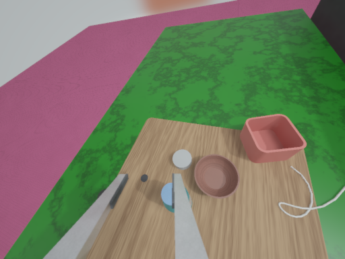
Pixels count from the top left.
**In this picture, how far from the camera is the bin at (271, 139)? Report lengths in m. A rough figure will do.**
0.33 m

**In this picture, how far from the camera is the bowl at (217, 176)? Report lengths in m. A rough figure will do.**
0.30 m

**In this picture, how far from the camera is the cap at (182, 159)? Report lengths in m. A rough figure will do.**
0.33 m

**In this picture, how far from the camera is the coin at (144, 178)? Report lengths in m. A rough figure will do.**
0.34 m

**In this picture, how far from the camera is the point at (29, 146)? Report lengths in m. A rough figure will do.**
1.54 m

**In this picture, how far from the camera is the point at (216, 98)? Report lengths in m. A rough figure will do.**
0.45 m

